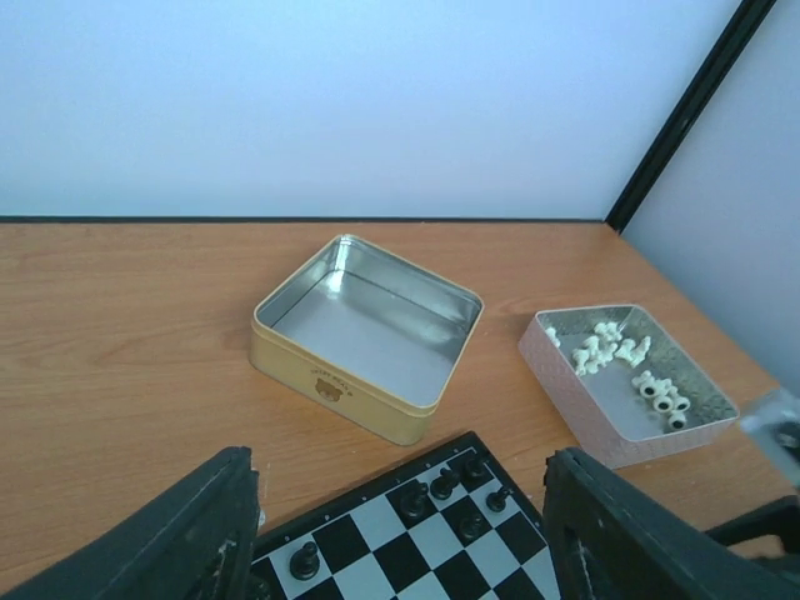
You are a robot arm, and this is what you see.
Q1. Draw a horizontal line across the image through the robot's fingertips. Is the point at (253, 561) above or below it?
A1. The point at (253, 561) appears below the robot's fingertips in the image.

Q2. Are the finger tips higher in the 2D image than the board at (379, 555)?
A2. Yes.

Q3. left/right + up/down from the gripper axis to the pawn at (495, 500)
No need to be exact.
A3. Move the gripper 8 cm right and 23 cm down.

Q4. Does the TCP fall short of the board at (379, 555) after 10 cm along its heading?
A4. yes

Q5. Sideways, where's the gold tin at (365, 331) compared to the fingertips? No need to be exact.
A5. About 4 cm left, I think.

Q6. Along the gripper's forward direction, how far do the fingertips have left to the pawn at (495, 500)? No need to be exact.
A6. The pawn at (495, 500): 22 cm.

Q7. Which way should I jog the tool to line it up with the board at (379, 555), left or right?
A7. From what I can see, left.

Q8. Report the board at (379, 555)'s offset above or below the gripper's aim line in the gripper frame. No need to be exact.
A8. Move 23 cm down.

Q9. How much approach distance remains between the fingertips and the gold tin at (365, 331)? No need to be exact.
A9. 39 cm ahead.

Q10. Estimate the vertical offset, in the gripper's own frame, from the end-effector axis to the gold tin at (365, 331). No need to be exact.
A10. Go 18 cm down.

